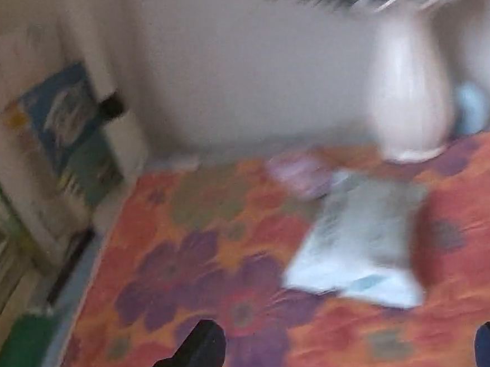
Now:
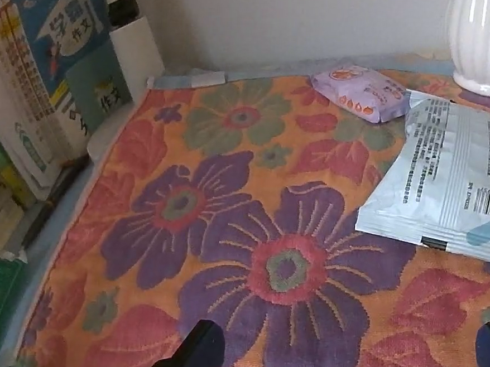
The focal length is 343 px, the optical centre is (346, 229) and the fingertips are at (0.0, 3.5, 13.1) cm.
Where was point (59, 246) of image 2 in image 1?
[82, 304]
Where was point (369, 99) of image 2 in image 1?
[305, 180]
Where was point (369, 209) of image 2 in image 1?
[294, 270]
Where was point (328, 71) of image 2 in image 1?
[277, 157]
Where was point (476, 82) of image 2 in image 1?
[397, 150]
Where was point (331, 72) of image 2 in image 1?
[278, 158]
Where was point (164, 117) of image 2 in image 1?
[154, 199]
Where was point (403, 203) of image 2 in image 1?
[311, 266]
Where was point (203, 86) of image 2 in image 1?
[182, 170]
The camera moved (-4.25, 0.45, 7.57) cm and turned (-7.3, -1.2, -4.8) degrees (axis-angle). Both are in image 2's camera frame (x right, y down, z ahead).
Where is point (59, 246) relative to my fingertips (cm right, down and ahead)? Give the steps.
Match in image 1: (82, 304)
Lens distortion: too large to triangulate
Depth by eye ≈ 17.7 cm
Right of the camera ≈ -20.0 cm
Down from the camera ≈ 1.2 cm
From the fingertips = (right, down, depth) − fingertips = (-20.0, 1.2, 17.7) − (0.0, 3.5, 13.1) = (-20.0, -2.3, 4.6) cm
Is that point where the fingertips would close? no
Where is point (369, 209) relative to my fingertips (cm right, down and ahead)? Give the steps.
Match in image 1: (294, 270)
Lens distortion: small
Corrected for the turn = (294, 270) rotated by (7.3, 1.2, 4.8) degrees = (300, 222)
Disparity in x = 300 − 369 = -69 px
Pixels from centre = 300 − 346 = -46 px
Depth = (focal length × move right − pixels from centre × move ahead) / disparity = (343 × (-4.25) − (-46) × 7.57) / (-69) = (-1457.75 − (-348.22)) / (-69) = -1109.53 / (-69) = 16.1 cm
Right of the camera = (x − centre x) × depth / focal length = (369 − 346) × 16.1 / 343 = 1.1 cm
Down from the camera = (y − centre y) × depth / focal length = (209 − 229) × 16.1 / 343 = -0.9 cm
From the fingertips = (right, down, depth) − fingertips = (1.1, -0.9, 16.1) − (0.0, 3.5, 13.1) = (1.1, -4.4, 3.0) cm
Is that point where the fingertips would close? no
